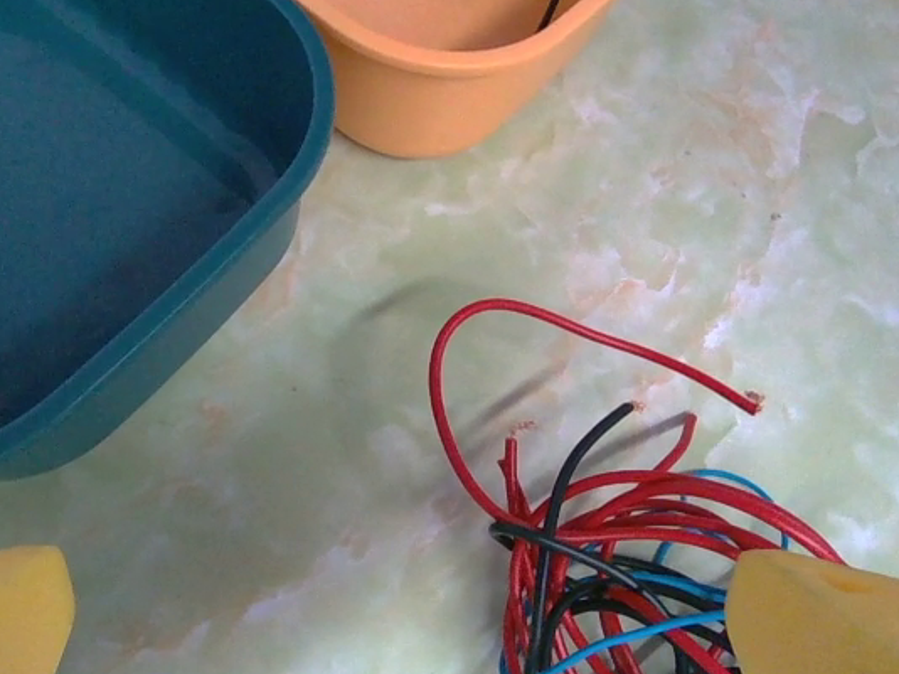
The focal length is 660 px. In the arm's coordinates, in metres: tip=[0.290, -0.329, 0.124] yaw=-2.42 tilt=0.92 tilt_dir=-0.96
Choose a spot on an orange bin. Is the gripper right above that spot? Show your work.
Orange bin: pixel (440, 91)
Going straight down, the gripper lands at: (351, 577)
Gap right in the image ≈ 0.019 m
Gap up in the image ≈ 0.132 m
Image right, in the arm's axes = (cos(yaw), sin(yaw)) = (cos(-2.42), sin(-2.42)) = (-0.751, -0.661)
Image up, in the arm's axes = (-sin(yaw), cos(yaw)) = (0.661, -0.751)
Move = gap right × image right + gap up × image up = 0.019 × (-0.751, -0.661) + 0.132 × (0.661, -0.751) = (0.073, -0.112) m
New position = tip + move = (0.290, -0.329) + (0.073, -0.112) = (0.363, -0.441) m
Length of the move = √(0.073² + (-0.112)²) = 0.134 m
Lined up (within 0.02 m)? 0.134 ≥ 0.02, so no
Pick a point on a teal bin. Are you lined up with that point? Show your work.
Teal bin: pixel (22, 182)
Going straight down, the gripper lands at: (351, 577)
Gap right in the image ≈ -0.115 m
Gap up in the image ≈ 0.121 m
Image right, in the arm's axes = (cos(yaw), sin(yaw)) = (cos(-2.42), sin(-2.42)) = (-0.751, -0.661)
Image up, in the arm's axes = (-sin(yaw), cos(yaw)) = (0.661, -0.751)
Move = gap right × image right + gap up × image up = -0.115 × (-0.751, -0.661) + 0.121 × (0.661, -0.751) = (0.166, -0.015) m
New position = tip + move = (0.290, -0.329) + (0.166, -0.015) = (0.456, -0.344) m
Length of the move = √(0.166² + (-0.015)²) = 0.167 m
Lined up (within 0.02 m)? 0.167 ≥ 0.02, so no
